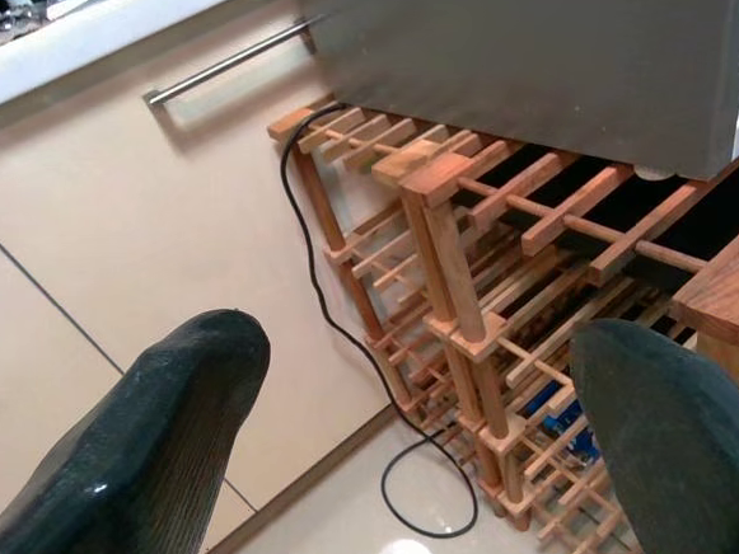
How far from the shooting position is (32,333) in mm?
532

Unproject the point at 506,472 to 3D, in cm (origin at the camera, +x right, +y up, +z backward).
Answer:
(17.6, -25.3, -65.8)

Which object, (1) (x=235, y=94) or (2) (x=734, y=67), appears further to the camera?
(1) (x=235, y=94)

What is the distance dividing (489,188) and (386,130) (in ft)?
0.64

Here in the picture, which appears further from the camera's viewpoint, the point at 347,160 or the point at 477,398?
the point at 477,398

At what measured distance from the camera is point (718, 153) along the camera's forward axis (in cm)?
26.9

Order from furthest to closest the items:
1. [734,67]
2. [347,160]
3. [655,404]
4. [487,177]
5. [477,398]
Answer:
[477,398] > [347,160] > [487,177] > [734,67] > [655,404]

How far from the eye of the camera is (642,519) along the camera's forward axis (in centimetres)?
7.9

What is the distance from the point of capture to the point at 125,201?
529 mm

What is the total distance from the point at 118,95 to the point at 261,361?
1.589 ft

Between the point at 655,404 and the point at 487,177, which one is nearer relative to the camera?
the point at 655,404

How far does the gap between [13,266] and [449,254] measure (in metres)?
0.42

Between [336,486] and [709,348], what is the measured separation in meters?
0.77

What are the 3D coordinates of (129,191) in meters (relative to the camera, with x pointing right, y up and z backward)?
(-0.246, 0.087, -0.527)

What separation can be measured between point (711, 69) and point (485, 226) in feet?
0.51

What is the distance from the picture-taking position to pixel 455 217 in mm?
419

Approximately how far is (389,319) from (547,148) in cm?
45.0

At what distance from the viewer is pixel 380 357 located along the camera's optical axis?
800mm

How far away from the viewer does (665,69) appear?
0.842ft

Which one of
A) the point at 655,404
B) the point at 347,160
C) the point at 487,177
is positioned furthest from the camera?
the point at 347,160

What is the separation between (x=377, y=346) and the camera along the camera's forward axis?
0.78 m

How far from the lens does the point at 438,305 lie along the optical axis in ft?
1.68

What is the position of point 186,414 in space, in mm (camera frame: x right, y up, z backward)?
(-24, -18, -67)
